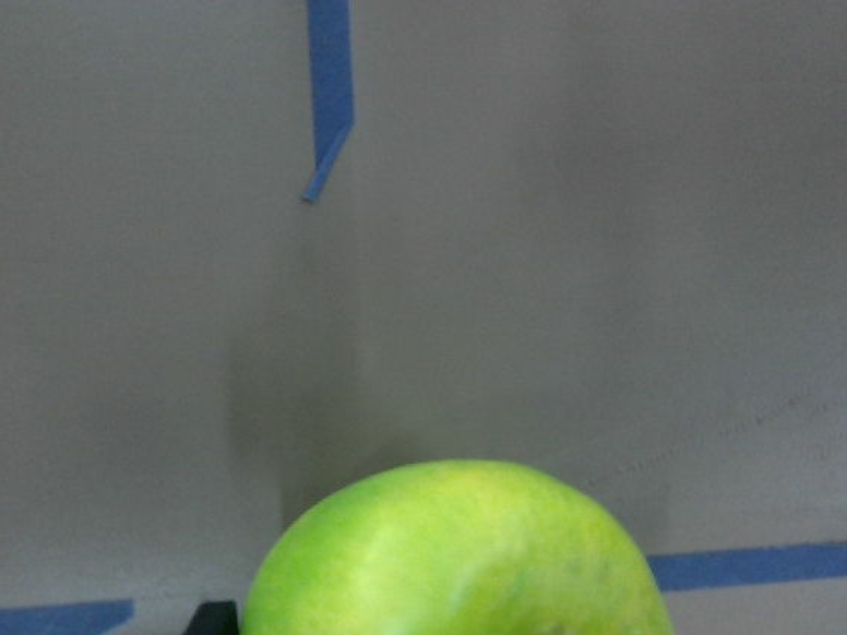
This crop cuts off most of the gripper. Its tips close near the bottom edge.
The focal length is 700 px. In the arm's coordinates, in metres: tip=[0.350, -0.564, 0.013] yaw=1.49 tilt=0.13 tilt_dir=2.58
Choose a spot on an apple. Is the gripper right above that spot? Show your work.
Apple: at (454, 601)
Spot straight below the gripper: (447, 611)
Error right in the image ≈ -0.003 m
Error up in the image ≈ 0.015 m
Image right, in the arm's axes = (cos(yaw), sin(yaw)) = (cos(1.49), sin(1.49)) = (0.081, 0.997)
Image up, in the arm's axes = (-sin(yaw), cos(yaw)) = (-0.997, 0.081)
Move = error right · image right + error up · image up = -0.003 · (0.081, 0.997) + 0.015 · (-0.997, 0.081) = (-0.015, -0.002) m
New position = tip + move = (0.350, -0.564) + (-0.015, -0.002) = (0.335, -0.566) m
Length of the move = √((-0.015)² + (-0.002)²) = 0.015 m
Lined up (within 0.02 m)? 0.015 < 0.02, so yes
